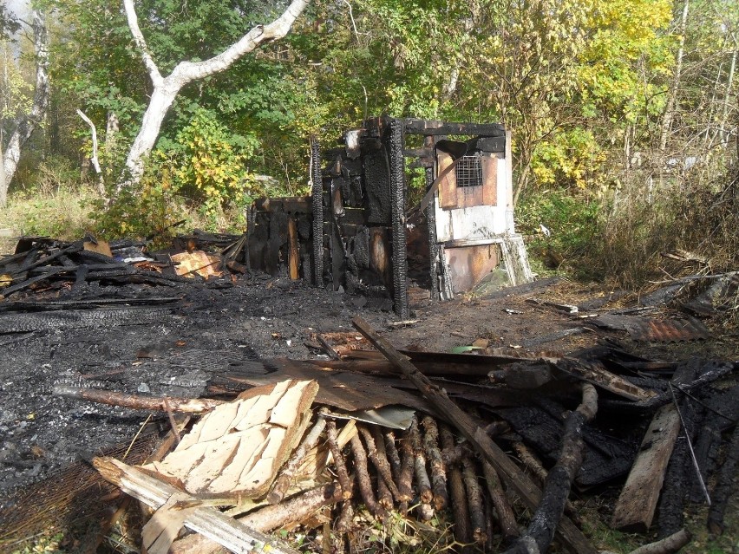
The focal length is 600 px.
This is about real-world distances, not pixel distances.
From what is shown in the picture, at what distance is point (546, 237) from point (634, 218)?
2.77 metres

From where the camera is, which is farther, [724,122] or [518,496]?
[724,122]

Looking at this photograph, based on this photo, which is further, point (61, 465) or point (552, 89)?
point (552, 89)

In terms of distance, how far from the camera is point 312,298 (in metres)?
9.60

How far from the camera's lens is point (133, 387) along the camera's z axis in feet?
19.0

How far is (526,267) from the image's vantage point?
10.5 metres

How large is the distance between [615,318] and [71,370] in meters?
6.49

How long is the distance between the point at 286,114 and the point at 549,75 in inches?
332

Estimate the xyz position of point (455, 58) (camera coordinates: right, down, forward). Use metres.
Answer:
(1.90, -4.81, 13.20)

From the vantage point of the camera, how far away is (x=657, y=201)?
9359mm

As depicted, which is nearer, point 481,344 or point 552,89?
point 481,344

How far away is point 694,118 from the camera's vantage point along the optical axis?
9617 millimetres

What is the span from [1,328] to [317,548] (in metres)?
6.04

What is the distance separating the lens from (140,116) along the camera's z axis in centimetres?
1834

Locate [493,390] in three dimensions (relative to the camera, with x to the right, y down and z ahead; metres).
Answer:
(0.97, 0.89, 4.72)

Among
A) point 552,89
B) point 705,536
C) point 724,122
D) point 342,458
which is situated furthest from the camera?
point 552,89

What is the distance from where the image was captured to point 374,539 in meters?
3.50

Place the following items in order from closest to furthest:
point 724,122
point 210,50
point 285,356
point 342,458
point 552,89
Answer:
point 342,458 < point 285,356 < point 724,122 < point 552,89 < point 210,50

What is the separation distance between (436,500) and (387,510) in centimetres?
32

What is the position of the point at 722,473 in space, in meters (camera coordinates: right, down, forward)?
(2.17, 1.21, 3.69)

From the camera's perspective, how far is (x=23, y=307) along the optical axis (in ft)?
27.7

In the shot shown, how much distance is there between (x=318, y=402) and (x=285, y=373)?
3.85 feet

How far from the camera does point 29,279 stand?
31.4 ft
